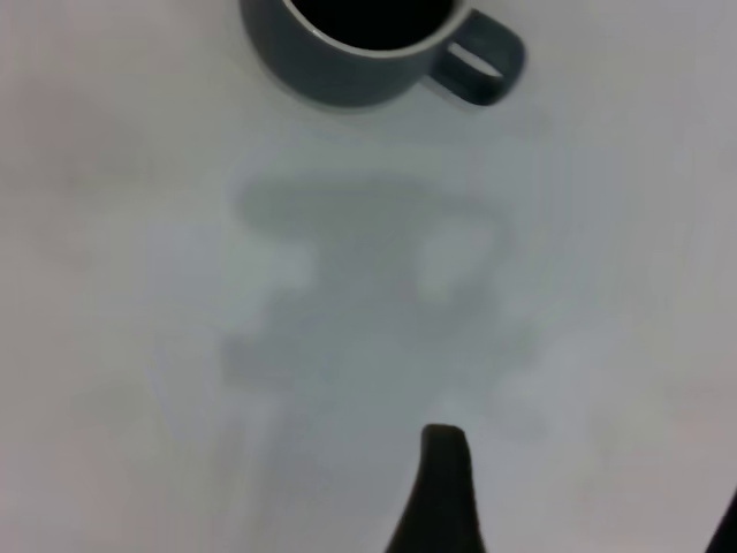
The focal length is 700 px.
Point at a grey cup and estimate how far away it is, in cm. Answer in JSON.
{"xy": [357, 57], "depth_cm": 25.6}
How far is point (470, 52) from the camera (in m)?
0.346
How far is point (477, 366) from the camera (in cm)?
36.8
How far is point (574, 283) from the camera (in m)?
0.376
